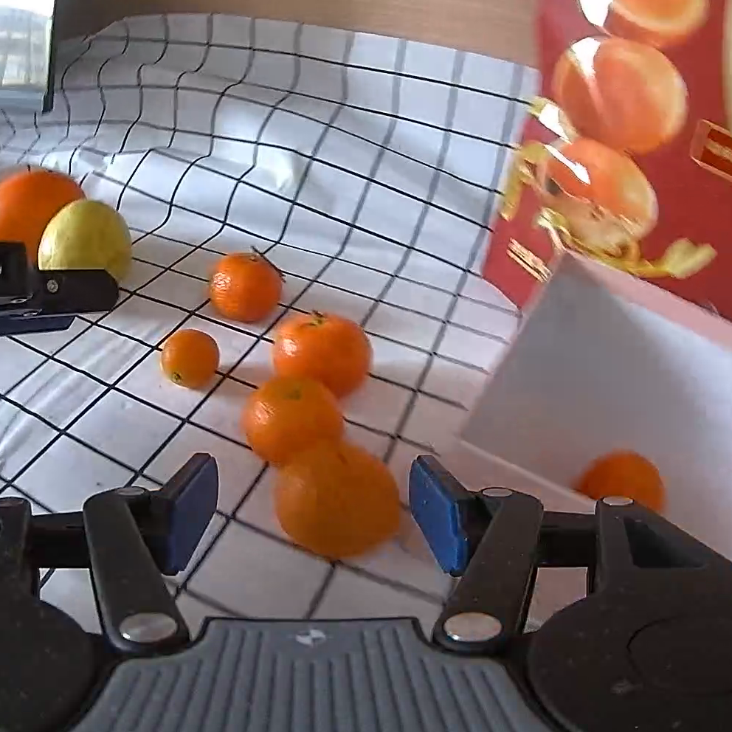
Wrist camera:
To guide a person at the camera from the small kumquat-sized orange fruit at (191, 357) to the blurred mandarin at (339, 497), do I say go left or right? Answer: Right.
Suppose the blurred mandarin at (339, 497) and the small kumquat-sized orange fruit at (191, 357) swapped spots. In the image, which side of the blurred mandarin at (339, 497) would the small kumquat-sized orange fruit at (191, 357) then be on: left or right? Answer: Right.
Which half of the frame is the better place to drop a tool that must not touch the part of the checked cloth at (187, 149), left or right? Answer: Right.
